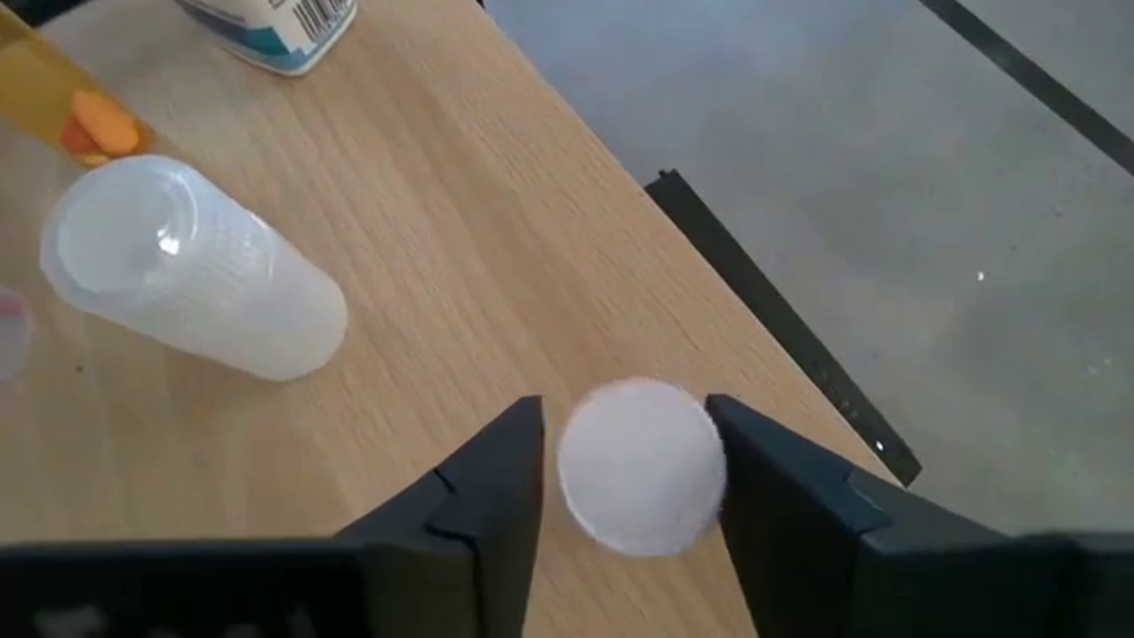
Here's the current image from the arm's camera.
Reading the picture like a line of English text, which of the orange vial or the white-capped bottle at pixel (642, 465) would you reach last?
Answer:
The white-capped bottle.
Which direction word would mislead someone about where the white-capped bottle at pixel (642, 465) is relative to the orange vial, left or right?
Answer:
Left.
